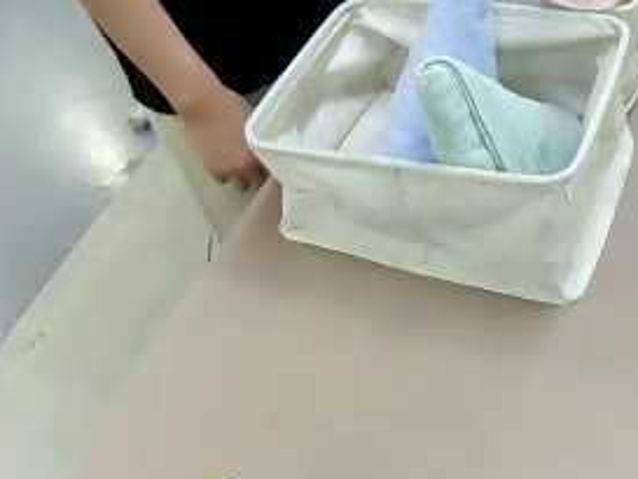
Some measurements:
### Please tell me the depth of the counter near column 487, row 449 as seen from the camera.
Depth: 59.5 cm.

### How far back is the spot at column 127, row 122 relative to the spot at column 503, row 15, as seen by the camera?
176.9 cm more distance.

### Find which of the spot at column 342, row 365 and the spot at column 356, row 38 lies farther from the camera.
The spot at column 356, row 38 is more distant.

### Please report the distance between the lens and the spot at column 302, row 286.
Close to 73.1 cm.

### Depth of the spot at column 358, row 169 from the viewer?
It's 64.3 cm away.

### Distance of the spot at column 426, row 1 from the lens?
Approximately 76.6 cm.

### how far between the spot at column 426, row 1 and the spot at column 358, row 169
Roughly 22.0 cm.

